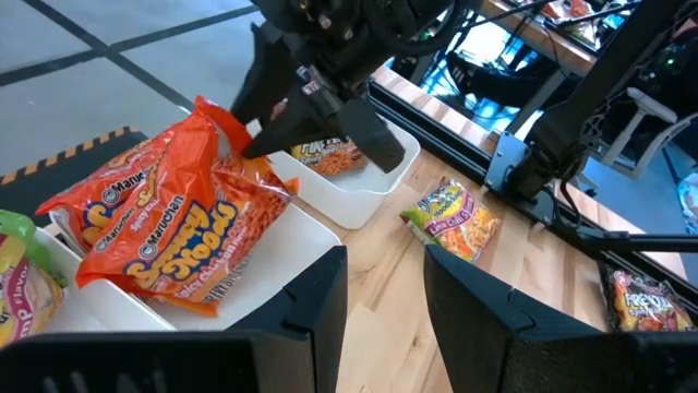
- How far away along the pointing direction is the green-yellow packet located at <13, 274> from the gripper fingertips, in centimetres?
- Roughly 7.9 cm.
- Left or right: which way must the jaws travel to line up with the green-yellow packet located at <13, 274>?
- Left.
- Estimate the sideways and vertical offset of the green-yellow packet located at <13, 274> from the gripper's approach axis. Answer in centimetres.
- Left: 20.8 cm / down: 5.5 cm.
